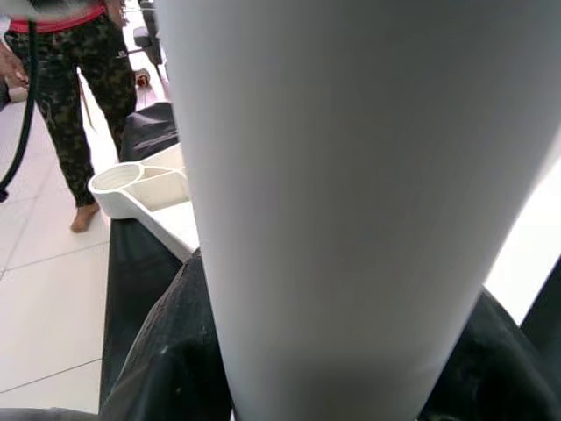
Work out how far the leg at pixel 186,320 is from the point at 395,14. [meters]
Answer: 0.054
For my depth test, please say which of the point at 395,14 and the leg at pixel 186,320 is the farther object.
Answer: leg at pixel 186,320
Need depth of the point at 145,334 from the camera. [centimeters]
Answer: 6.1
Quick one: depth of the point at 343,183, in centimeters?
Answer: 4.3
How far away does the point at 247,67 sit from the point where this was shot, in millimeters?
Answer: 40
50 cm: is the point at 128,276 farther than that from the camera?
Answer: no
